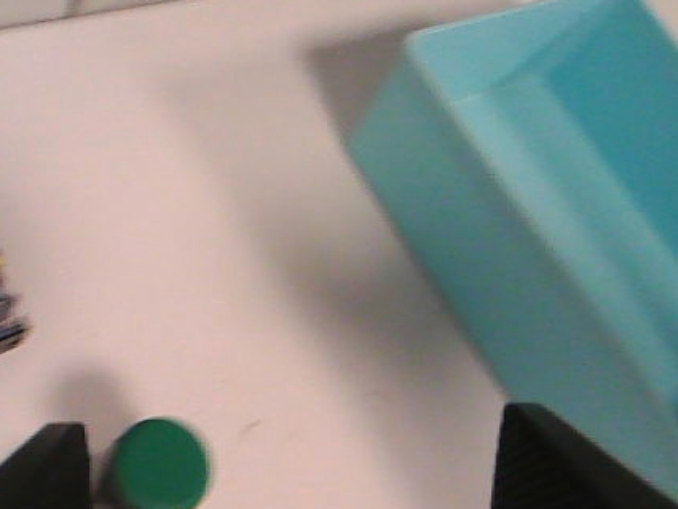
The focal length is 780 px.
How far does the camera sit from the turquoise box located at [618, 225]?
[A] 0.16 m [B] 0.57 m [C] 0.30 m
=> B
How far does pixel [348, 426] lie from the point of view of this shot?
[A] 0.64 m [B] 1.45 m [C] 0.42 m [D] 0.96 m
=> C
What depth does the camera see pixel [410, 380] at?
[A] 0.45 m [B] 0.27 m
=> A
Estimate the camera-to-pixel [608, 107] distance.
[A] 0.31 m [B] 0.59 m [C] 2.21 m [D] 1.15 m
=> B
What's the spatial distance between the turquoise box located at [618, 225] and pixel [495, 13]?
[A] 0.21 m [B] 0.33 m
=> A
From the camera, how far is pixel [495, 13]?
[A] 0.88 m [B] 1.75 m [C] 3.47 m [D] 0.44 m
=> D
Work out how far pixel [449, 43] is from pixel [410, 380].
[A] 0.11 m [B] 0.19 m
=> B
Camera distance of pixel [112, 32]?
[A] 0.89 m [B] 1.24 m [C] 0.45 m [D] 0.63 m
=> C
